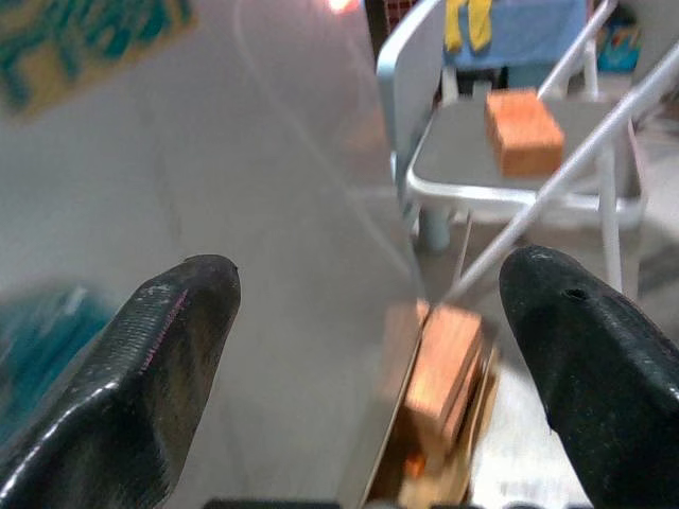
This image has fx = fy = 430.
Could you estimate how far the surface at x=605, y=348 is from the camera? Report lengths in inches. 2.6 inches
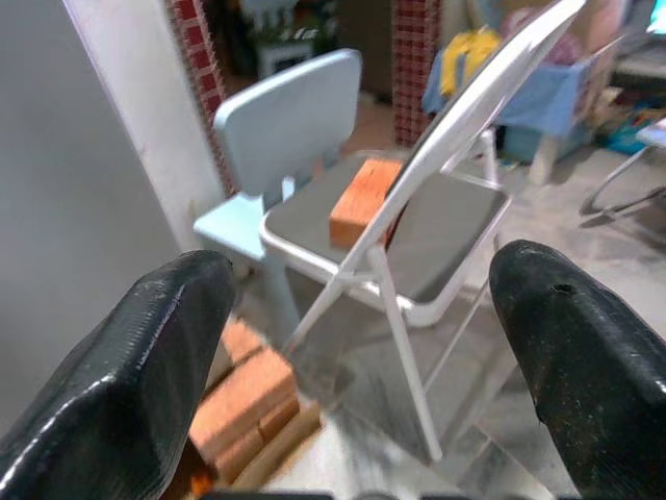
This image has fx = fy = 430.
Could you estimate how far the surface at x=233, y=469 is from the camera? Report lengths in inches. 29.7 inches
